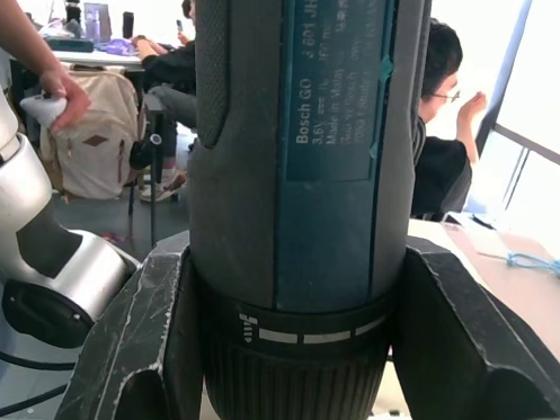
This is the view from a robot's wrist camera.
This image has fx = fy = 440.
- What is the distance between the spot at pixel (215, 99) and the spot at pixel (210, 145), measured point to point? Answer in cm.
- about 0.7 cm
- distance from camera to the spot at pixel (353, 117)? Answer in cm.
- about 6.2 cm
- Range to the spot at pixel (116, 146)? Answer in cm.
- about 119.8 cm
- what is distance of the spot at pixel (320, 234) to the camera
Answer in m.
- about 0.066 m
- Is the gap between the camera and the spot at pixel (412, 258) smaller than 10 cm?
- yes
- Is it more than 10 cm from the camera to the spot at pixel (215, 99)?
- no
